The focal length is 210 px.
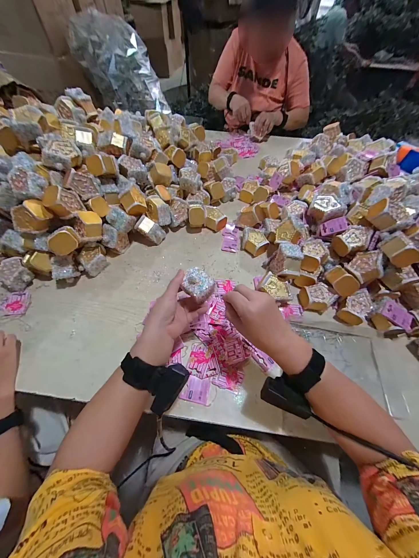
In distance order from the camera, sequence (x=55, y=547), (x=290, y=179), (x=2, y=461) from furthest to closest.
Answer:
(x=290, y=179)
(x=2, y=461)
(x=55, y=547)

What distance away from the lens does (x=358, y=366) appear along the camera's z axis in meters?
0.453

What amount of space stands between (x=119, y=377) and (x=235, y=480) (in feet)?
0.693

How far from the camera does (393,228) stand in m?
0.470

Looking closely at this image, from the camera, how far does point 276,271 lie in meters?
0.526

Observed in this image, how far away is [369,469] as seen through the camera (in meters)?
0.264

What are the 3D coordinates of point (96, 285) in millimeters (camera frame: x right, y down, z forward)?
(-300, 16, 547)

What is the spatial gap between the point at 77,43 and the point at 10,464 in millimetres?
2192

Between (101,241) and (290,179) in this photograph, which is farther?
(290,179)

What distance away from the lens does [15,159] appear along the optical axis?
0.495m

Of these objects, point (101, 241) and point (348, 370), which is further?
point (101, 241)

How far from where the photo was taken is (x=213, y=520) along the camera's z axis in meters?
0.209

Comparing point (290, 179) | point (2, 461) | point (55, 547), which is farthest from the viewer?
point (290, 179)

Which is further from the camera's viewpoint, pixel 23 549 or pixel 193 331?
pixel 193 331

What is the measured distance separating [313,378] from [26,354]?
57.1 cm

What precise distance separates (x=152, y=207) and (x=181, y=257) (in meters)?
0.160

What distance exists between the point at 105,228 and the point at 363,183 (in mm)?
719

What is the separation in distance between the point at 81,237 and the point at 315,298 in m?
0.589

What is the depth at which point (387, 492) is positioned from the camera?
0.232 meters

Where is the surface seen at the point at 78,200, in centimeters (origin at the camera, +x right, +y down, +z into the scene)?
(-32.8, -19.6, 51.7)

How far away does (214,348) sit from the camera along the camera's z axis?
45.4 cm

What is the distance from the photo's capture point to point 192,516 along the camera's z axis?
0.699 ft

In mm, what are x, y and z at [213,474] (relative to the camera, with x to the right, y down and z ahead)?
(5, 259, 274)
